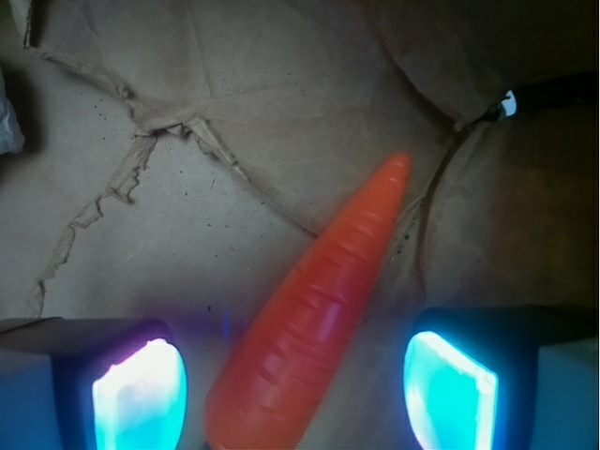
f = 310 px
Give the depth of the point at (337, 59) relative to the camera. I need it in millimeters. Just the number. 103
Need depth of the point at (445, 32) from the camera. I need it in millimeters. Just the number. 85
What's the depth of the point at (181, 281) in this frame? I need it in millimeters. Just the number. 98
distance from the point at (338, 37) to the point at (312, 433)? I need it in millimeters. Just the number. 133
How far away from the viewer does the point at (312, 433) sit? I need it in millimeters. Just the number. 99
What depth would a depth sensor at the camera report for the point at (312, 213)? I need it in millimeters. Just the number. 100
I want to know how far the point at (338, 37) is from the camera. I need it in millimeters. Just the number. 102
